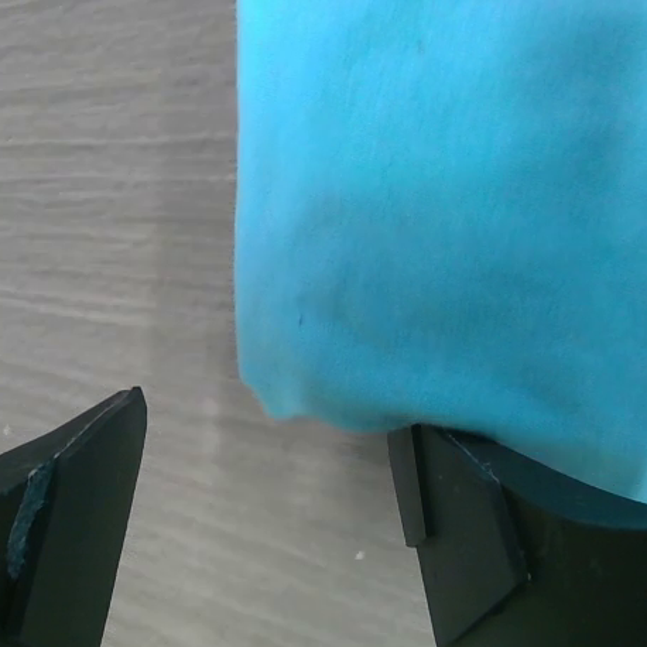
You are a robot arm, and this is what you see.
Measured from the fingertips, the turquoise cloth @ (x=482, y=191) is 8 cm away.
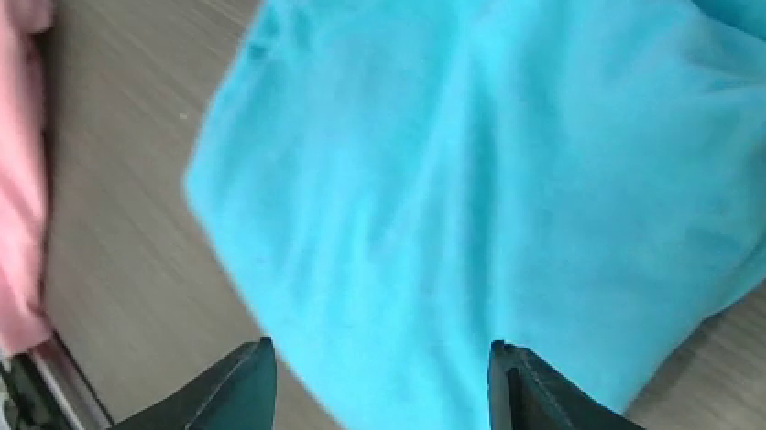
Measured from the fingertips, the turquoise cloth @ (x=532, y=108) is 9 cm away.
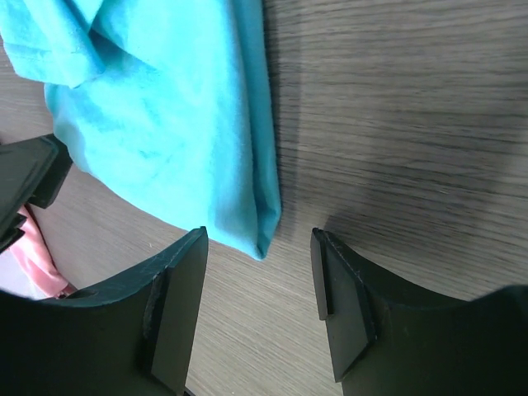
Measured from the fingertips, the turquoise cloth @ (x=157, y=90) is 9 cm away.
